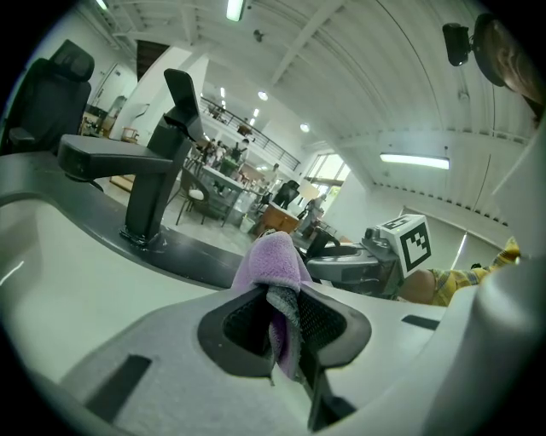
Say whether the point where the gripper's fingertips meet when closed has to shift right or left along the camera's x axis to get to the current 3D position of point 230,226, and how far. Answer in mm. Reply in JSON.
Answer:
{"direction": "left", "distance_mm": 897}

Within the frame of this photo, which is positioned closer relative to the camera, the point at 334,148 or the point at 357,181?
the point at 334,148

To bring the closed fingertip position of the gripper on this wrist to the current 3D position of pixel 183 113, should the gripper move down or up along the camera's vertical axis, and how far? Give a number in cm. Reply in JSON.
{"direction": "up", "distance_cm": 17.3}

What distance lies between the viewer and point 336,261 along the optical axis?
5.99 inches

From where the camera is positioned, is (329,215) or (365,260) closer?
(365,260)

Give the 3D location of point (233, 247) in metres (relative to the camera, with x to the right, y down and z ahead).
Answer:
(-0.645, 0.419, 1.775)

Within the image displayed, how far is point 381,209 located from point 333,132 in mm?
2531

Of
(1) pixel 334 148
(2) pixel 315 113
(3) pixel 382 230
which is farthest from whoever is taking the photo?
(1) pixel 334 148

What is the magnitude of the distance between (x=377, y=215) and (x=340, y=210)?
1239 millimetres

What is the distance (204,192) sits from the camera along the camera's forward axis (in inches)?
59.08

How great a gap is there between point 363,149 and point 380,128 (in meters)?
0.861

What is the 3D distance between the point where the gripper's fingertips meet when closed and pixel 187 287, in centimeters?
13.3

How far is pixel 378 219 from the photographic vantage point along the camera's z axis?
10.423 feet

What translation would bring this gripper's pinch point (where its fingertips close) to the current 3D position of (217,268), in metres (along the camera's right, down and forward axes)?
(-0.108, 0.030, 0.085)

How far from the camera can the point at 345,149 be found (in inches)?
108.58

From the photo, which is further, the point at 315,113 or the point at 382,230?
the point at 315,113

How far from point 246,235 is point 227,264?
223.6cm

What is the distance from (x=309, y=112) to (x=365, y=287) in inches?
125.45

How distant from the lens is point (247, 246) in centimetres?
205.5

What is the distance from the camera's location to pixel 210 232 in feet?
5.735

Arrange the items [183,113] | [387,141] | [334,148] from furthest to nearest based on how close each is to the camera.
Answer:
[334,148], [387,141], [183,113]

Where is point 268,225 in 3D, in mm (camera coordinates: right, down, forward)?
(-188, 132, 2424)

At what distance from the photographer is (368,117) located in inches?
64.43

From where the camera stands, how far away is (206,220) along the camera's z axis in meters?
1.988

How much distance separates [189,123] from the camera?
4.23 inches

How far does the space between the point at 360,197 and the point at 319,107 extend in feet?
9.786

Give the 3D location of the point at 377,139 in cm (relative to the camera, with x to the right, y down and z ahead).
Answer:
(183.2, -146.9, 181.8)
